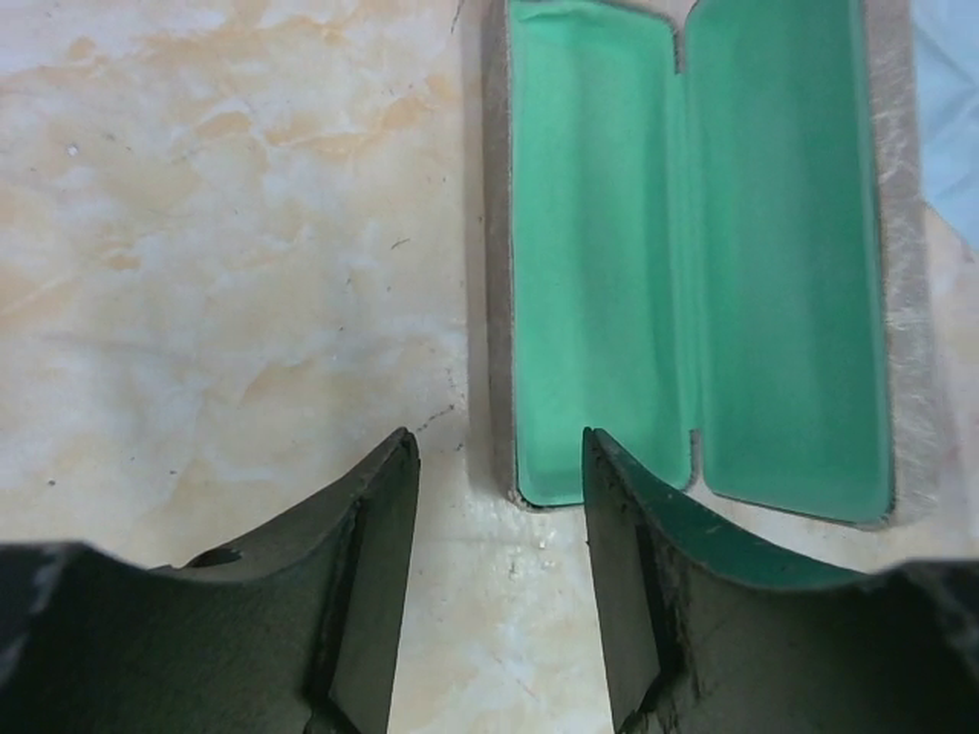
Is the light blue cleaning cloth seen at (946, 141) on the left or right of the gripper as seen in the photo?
right
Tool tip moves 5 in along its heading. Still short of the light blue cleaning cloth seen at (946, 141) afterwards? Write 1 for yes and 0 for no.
1
